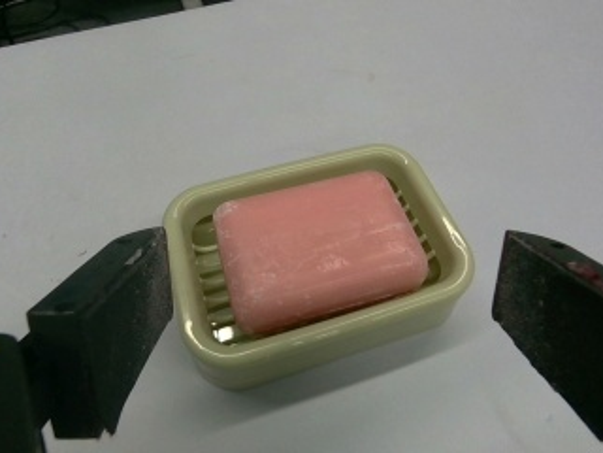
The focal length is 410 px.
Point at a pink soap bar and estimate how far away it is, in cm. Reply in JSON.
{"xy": [323, 255], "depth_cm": 15.5}
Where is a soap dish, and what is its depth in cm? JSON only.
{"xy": [240, 361], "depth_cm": 14.8}
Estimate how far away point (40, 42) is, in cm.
29.2
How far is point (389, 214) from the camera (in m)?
0.16
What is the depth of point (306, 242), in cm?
15.8
